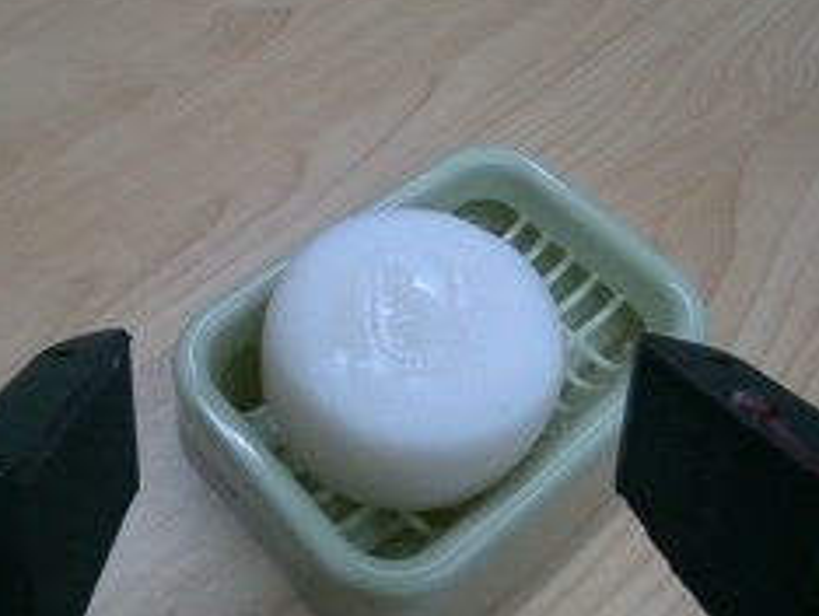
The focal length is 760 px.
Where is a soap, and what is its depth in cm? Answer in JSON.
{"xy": [411, 355], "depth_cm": 15.4}
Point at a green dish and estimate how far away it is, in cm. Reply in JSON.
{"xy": [474, 558], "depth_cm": 15.5}
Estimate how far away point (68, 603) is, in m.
0.076
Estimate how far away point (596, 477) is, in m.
0.198
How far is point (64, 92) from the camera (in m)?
0.263
